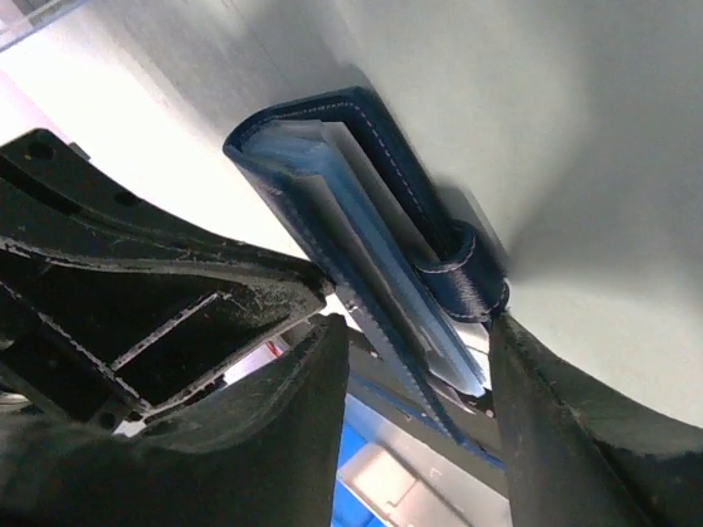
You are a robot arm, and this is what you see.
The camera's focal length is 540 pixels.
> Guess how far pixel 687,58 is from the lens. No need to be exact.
Pixel 687,58 sits about 7 centimeters away.
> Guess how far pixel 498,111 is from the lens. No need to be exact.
Pixel 498,111 sits about 10 centimeters away.
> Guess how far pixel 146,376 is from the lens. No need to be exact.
Pixel 146,376 sits about 20 centimeters away.
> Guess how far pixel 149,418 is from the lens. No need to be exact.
Pixel 149,418 sits about 21 centimeters away.
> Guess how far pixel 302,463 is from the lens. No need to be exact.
Pixel 302,463 sits about 9 centimeters away.
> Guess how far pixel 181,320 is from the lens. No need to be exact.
Pixel 181,320 sits about 19 centimeters away.
